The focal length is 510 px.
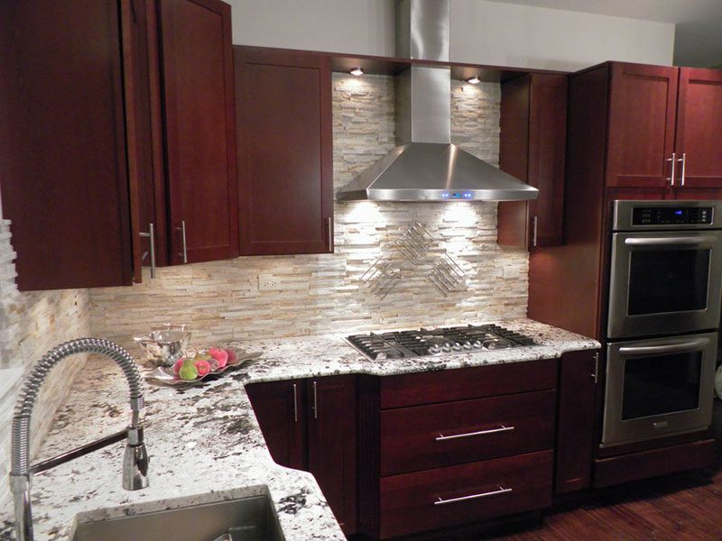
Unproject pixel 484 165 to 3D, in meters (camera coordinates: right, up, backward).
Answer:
(0.63, 0.54, -2.62)

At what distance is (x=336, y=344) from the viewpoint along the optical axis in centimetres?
266

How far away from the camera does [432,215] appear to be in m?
2.97

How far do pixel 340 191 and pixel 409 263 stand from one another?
23.5 inches

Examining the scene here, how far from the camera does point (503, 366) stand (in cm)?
247

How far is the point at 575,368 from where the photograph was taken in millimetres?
2621

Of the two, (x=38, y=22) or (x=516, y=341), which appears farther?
(x=516, y=341)

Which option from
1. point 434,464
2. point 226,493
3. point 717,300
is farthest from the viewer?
point 717,300

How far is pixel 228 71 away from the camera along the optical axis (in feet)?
7.39

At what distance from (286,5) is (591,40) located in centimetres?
185

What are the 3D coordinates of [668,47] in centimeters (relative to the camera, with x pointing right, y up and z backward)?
(196, 142, -326)

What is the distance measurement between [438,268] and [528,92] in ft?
3.56

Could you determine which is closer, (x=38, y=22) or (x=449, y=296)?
(x=38, y=22)

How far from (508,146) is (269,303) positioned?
5.36 ft

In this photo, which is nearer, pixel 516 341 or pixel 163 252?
pixel 163 252

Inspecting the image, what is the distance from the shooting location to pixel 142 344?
223 cm

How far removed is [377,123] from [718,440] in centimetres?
316

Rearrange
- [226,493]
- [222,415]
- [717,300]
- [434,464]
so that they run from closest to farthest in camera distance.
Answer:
[226,493], [222,415], [434,464], [717,300]

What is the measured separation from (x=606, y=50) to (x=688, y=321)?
1692 millimetres

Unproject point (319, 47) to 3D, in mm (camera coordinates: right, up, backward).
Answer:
(-215, 1167, -2674)

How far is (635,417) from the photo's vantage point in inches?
109

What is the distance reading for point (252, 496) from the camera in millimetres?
1267

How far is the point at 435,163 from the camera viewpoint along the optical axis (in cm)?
254
